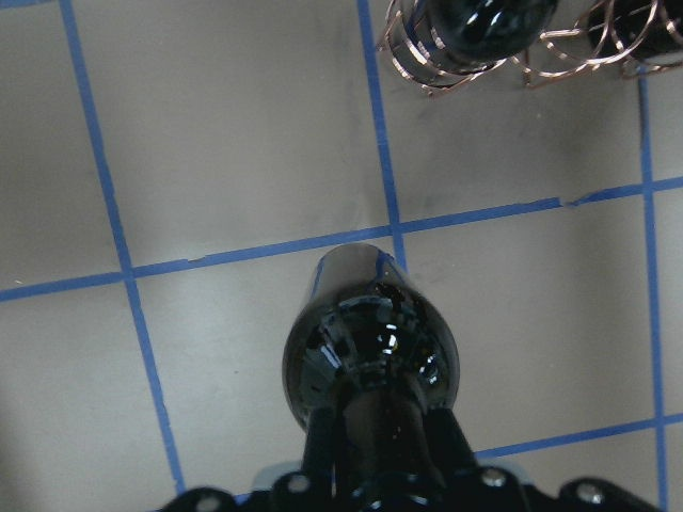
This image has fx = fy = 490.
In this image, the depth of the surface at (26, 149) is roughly 41.8 cm.
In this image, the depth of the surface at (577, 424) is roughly 49.4 cm.
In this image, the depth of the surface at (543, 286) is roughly 46.8 cm.
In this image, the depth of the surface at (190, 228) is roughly 43.8 cm.
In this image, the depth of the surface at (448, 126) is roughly 43.7 cm.
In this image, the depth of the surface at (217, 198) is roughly 43.5 cm.
